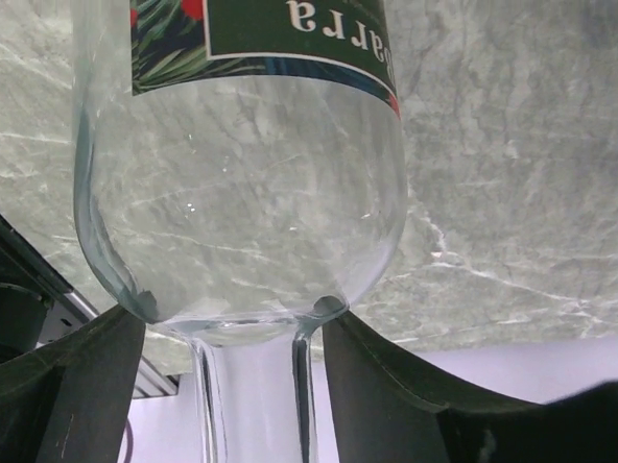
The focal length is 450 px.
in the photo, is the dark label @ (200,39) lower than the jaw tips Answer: no
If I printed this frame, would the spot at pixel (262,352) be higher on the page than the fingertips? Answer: no
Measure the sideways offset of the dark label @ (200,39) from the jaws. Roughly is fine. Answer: 3 mm left
